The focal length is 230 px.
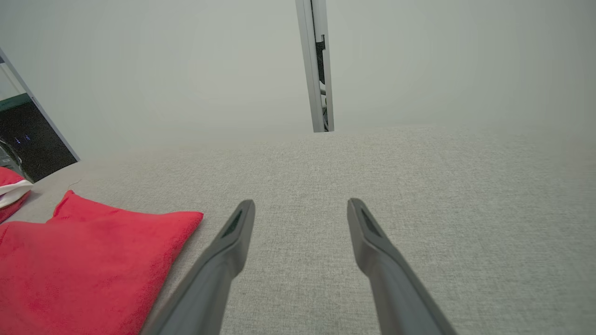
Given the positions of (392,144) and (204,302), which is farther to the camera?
(392,144)

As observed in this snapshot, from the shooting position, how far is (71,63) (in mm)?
682

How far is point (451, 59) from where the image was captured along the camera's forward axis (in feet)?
1.77

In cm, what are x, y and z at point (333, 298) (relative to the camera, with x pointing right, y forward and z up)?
(2.5, 16.2, -8.1)

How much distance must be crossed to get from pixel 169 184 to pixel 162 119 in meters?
0.55

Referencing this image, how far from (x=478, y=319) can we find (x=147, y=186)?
1.286 ft

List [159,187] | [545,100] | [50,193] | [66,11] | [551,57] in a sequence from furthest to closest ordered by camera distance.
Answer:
1. [66,11]
2. [545,100]
3. [551,57]
4. [50,193]
5. [159,187]

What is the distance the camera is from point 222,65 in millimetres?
636

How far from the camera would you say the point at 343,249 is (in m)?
0.19

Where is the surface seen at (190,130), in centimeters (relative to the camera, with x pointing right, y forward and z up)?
(-35.9, 76.6, 18.2)

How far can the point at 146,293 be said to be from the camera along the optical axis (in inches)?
6.69

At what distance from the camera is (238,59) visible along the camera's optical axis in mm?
622

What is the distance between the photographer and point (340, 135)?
39.3cm

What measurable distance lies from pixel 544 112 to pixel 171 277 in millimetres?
858

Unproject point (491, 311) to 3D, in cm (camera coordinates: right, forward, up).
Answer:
(12.5, 14.2, -8.1)

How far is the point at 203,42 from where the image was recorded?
1.999ft

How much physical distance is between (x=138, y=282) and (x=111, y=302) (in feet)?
0.07

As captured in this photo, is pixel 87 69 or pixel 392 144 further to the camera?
pixel 87 69

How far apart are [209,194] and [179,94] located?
56.5cm

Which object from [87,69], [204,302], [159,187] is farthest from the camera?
[87,69]

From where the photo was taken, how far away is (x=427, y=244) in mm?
185

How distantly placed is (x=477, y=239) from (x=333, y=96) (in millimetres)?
559
